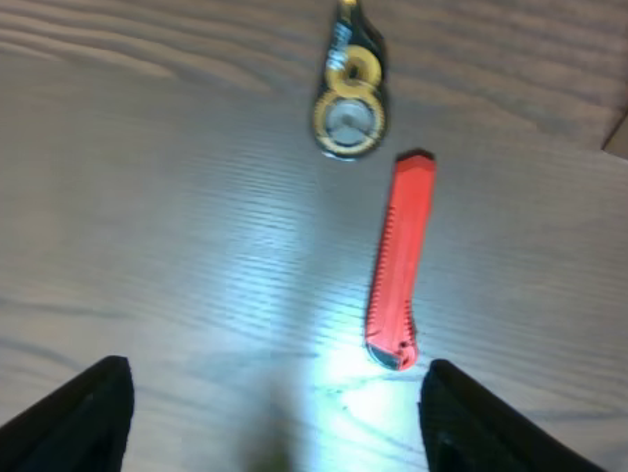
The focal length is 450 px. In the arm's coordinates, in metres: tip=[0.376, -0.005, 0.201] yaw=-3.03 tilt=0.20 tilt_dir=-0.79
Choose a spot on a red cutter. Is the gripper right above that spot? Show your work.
Red cutter: pixel (391, 344)
Where the gripper would land: (312, 181)
Gap right in the picture ≈ 0.059 m
Gap up in the picture ≈ -0.108 m
Picture right, in the arm's axes = (cos(yaw), sin(yaw)) = (cos(-3.03), sin(-3.03)) = (-0.994, -0.111)
Picture up, in the arm's axes = (-sin(yaw), cos(yaw)) = (0.111, -0.994)
Move = gap right × picture right + gap up × picture up = 0.059 × (-0.994, -0.111) + (-0.108) × (0.111, -0.994) = (-0.071, 0.101) m
Target = tip + move = (0.376, -0.005) + (-0.071, 0.101) = (0.305, 0.096) m
Length of the move = √((-0.071)² + 0.101²) = 0.123 m
Lined up (within 0.02 m)? 0.123 ≥ 0.02, so no
